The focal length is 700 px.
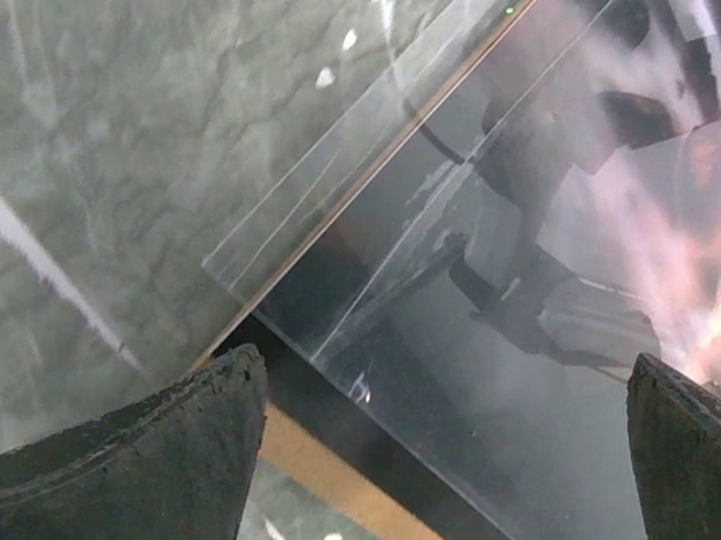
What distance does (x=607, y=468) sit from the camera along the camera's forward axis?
24.7 cm

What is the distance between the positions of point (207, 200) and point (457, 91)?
0.230 ft

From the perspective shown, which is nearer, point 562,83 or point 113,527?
point 113,527

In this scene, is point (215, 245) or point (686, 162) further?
point (686, 162)

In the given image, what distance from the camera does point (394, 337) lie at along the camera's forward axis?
184 millimetres

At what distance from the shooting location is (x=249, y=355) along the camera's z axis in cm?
14.6

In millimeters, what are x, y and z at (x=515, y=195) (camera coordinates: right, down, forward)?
(45, -21, 195)

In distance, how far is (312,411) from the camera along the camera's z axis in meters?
0.176

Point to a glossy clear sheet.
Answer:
(325, 197)

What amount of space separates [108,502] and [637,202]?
0.620ft

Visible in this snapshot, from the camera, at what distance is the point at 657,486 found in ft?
0.378

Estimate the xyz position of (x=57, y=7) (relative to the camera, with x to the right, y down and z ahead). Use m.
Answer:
(-0.053, -0.046, 0.133)

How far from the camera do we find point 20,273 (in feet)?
0.457

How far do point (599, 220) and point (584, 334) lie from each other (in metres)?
0.038

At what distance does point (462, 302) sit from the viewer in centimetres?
19.4

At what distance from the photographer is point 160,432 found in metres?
0.104

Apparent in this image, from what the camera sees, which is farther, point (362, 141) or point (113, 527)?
point (362, 141)

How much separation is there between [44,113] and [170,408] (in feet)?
0.202
